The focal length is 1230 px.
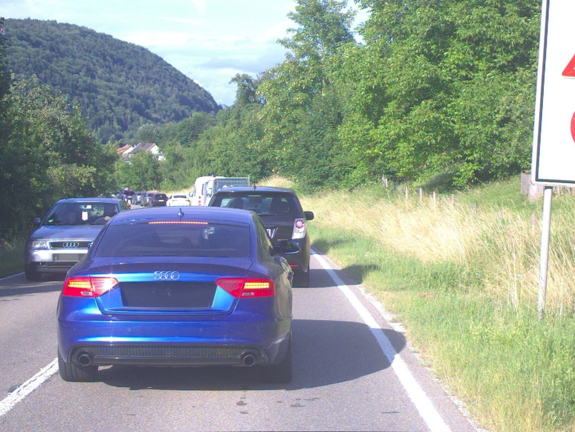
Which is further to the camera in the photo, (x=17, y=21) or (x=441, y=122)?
(x=441, y=122)

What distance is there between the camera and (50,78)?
48.5m

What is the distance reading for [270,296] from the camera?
29.2 feet

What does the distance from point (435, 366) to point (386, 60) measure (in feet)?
125

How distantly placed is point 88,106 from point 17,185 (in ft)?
73.0

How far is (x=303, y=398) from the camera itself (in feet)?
30.2

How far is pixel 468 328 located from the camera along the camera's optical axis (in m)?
12.4

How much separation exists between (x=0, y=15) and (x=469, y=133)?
28.2 metres

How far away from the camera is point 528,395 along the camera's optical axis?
8510 mm

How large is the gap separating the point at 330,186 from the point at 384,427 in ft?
221

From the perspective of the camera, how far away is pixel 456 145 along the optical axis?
47317mm

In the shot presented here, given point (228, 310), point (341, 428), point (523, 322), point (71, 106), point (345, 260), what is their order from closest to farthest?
point (341, 428) → point (228, 310) → point (523, 322) → point (345, 260) → point (71, 106)

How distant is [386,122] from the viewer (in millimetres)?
50540

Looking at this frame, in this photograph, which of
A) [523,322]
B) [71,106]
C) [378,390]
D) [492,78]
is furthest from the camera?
[71,106]

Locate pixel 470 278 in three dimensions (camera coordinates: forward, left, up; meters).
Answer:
(19.58, -2.91, -0.99)

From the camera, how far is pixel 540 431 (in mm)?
7489

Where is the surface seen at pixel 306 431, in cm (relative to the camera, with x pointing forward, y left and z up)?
(798, -12, -139)

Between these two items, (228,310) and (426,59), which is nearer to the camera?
(228,310)

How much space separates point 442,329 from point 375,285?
699 cm

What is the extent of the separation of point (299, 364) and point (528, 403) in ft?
9.43

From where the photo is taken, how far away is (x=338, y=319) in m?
14.9

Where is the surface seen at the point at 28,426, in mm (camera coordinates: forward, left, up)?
(7962, 1671, -1349)

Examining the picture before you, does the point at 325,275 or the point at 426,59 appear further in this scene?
the point at 426,59
